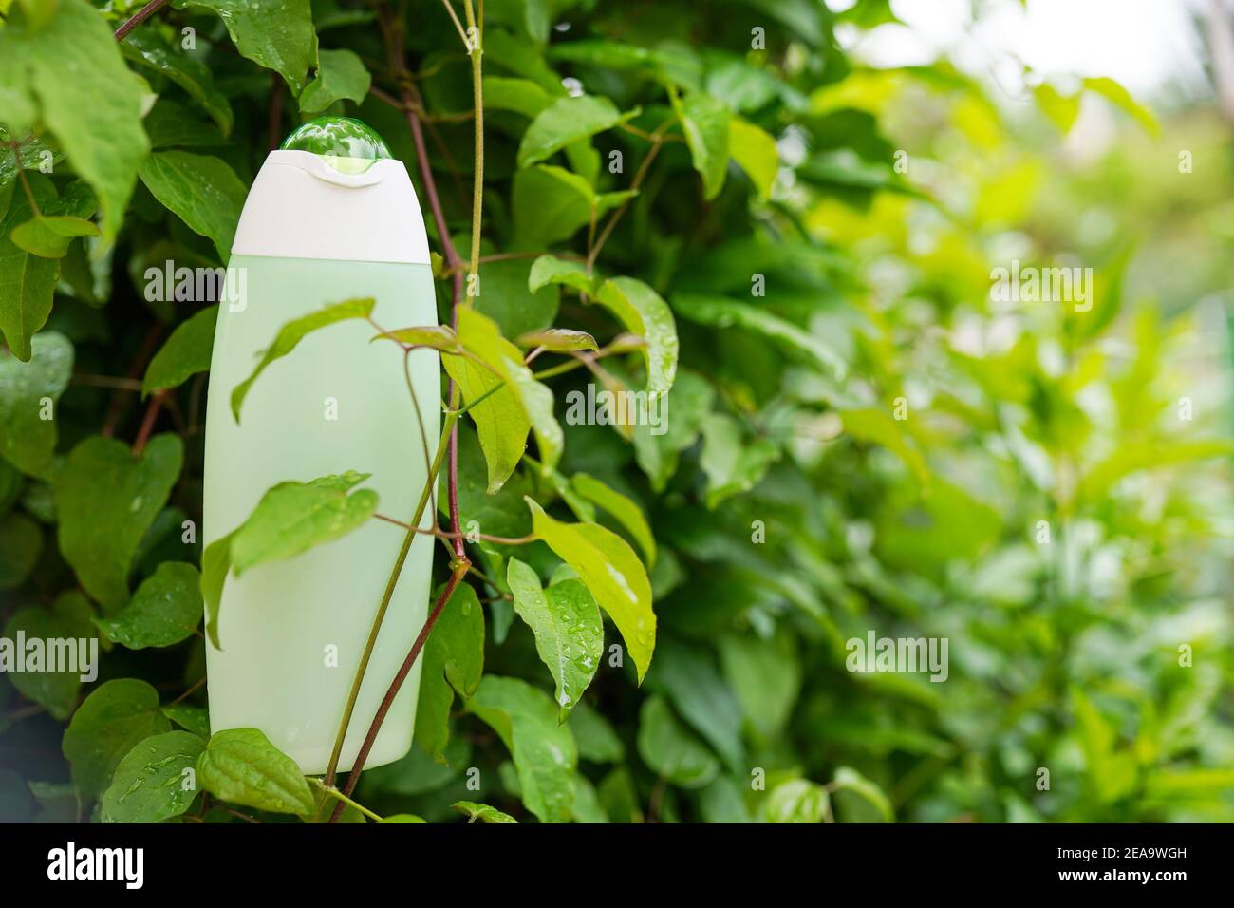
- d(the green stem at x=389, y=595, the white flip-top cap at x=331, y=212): 12.6 centimeters.
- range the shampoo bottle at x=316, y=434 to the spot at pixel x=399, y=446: 2.8 centimeters.
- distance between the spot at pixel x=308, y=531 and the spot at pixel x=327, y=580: 4.7 centimeters.
